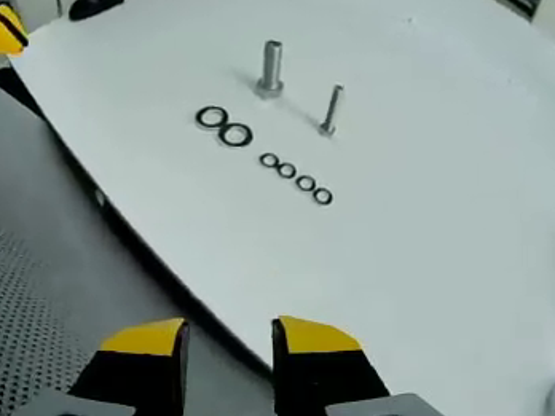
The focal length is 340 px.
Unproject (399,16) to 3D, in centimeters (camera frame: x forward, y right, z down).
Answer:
(55.0, 25.3, -35.5)

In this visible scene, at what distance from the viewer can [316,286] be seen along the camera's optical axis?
265 mm

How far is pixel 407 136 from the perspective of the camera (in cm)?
36.7

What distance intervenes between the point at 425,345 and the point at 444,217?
0.423ft

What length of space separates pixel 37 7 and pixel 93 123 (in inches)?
85.43

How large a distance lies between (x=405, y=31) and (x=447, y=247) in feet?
1.37

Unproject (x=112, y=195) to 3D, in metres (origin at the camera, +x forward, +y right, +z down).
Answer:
(0.285, -0.151, -0.010)

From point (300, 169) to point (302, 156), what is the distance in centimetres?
1.6

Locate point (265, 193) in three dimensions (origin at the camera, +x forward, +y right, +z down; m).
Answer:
(0.305, -0.011, -0.013)

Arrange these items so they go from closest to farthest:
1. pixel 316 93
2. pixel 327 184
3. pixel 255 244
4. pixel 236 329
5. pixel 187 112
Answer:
pixel 236 329 → pixel 255 244 → pixel 327 184 → pixel 187 112 → pixel 316 93

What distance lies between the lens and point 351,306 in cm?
25.9

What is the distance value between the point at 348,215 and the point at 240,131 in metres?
0.14

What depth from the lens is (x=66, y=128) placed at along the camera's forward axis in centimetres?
32.1

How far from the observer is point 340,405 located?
2.58 inches

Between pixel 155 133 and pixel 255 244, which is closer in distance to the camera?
pixel 255 244

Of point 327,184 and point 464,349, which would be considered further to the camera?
point 327,184

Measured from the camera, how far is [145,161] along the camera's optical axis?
30.9cm

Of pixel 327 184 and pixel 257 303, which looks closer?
pixel 257 303

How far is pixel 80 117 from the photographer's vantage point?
0.33m

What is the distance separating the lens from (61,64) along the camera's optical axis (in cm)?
38.4

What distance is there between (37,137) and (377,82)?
16.63 inches

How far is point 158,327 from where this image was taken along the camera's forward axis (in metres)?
0.09

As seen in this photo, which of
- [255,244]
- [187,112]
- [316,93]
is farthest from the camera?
[316,93]
